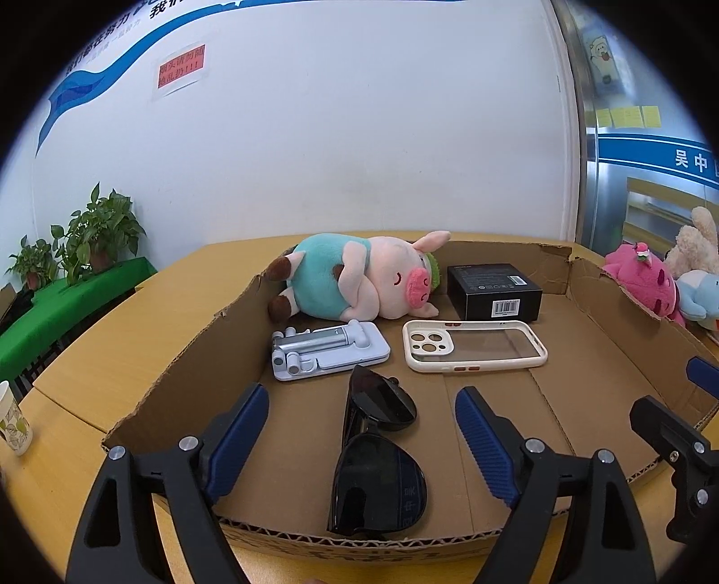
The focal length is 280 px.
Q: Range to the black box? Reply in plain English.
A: About 27.9 cm.
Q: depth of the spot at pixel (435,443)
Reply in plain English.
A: About 16.9 cm from the camera.
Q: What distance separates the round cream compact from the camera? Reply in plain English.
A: I'd need a view that shows the round cream compact, and this one doesn't.
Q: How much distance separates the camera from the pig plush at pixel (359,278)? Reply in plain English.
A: 27.5 cm.
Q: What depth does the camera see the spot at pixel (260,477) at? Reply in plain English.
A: 14.7 cm from the camera.
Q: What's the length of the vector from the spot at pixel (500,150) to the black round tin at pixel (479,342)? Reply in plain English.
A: I don't see a black round tin.
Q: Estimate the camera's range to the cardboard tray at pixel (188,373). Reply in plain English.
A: Roughly 14.0 cm from the viewpoint.
